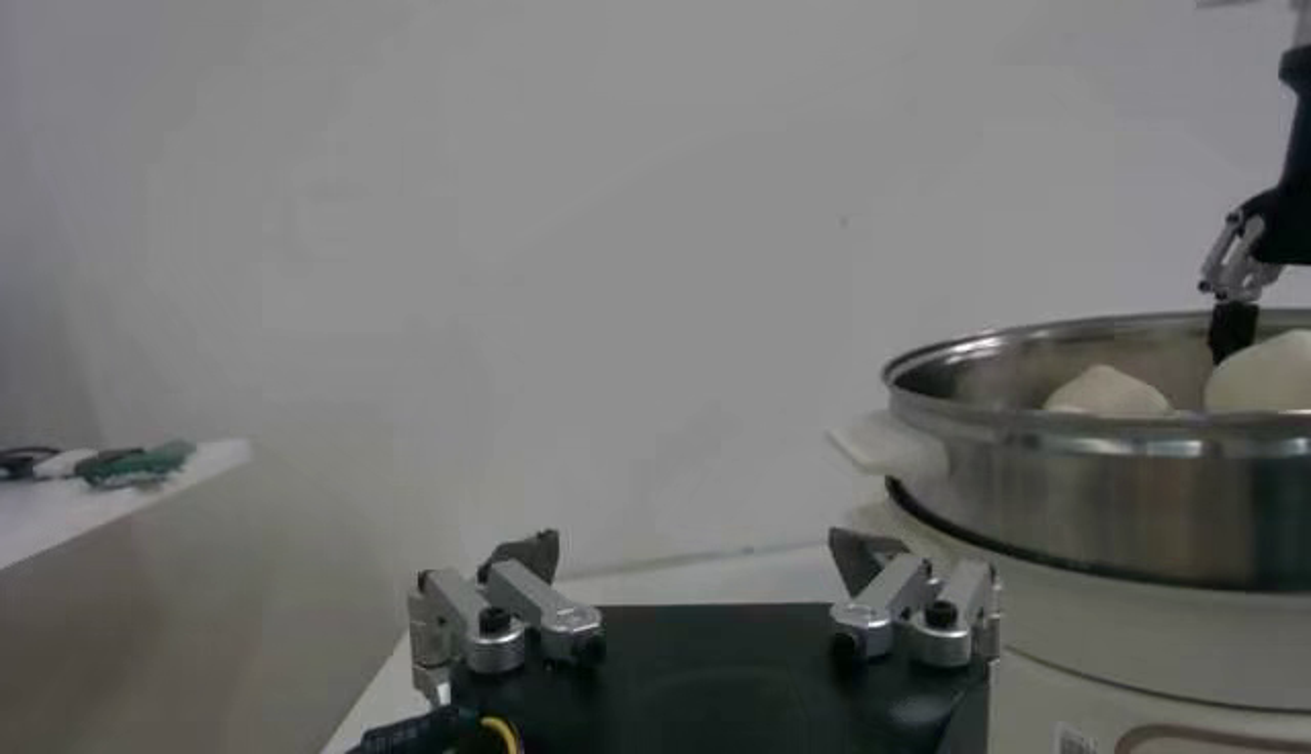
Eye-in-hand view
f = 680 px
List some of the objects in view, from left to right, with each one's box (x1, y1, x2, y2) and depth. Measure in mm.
1. green object: [78, 441, 197, 490]; 489 mm
2. white electric steamer pot: [832, 313, 1311, 754]; 276 mm
3. metal steamer basket: [834, 313, 1311, 592]; 261 mm

